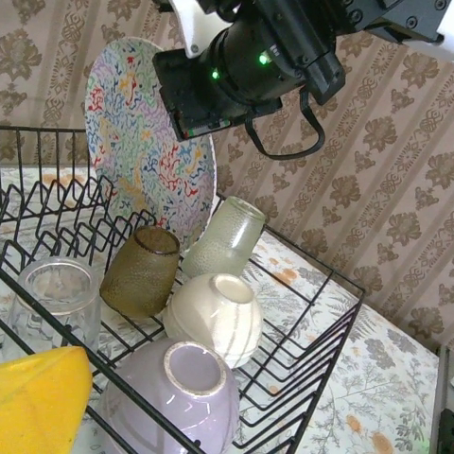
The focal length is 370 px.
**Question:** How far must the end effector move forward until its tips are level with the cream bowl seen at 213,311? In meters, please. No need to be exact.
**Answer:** approx. 0.23 meters

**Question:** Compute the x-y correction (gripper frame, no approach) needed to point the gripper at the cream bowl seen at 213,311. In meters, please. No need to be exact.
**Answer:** left by 0.06 meters, down by 0.17 meters

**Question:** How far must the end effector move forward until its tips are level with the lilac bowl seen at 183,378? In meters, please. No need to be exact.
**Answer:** approx. 0.13 meters

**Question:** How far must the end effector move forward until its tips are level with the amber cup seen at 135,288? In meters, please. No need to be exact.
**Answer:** approx. 0.24 meters

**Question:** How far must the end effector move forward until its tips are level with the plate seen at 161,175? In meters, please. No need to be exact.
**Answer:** approx. 0.35 meters

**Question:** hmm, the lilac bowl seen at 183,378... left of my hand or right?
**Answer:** left

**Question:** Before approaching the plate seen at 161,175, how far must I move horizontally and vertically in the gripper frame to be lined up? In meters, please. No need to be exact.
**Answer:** left by 0.13 meters, down by 0.06 meters

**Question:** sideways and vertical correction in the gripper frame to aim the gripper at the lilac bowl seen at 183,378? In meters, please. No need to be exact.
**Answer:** left by 0.06 meters, down by 0.15 meters

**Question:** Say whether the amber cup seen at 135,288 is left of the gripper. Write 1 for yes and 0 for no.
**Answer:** 1

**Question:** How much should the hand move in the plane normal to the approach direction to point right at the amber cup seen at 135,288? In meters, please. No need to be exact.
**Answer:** left by 0.13 meters, down by 0.15 meters

